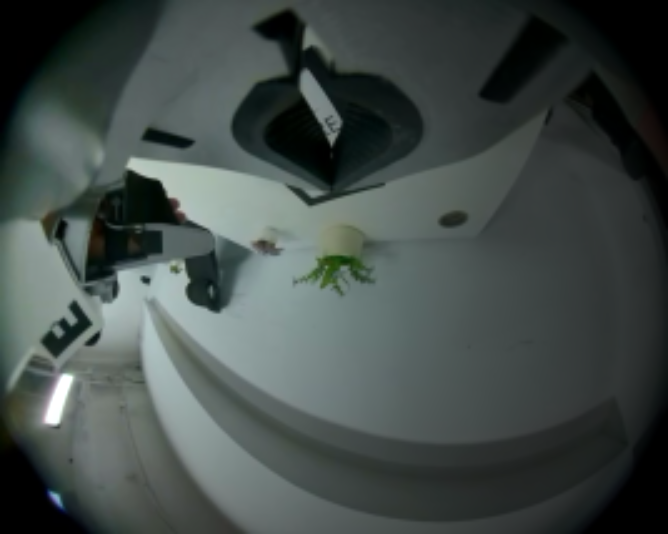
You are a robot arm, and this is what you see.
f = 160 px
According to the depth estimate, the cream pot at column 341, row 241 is 39 cm from the camera.
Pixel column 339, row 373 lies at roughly 41 cm from the camera.
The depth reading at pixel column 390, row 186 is 25 cm.
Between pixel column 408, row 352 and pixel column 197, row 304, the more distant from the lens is pixel column 197, row 304.
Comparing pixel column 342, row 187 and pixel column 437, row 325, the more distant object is pixel column 437, row 325.
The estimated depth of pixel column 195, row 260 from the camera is 65 cm.
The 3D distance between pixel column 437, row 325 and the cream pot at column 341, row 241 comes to 32 cm.
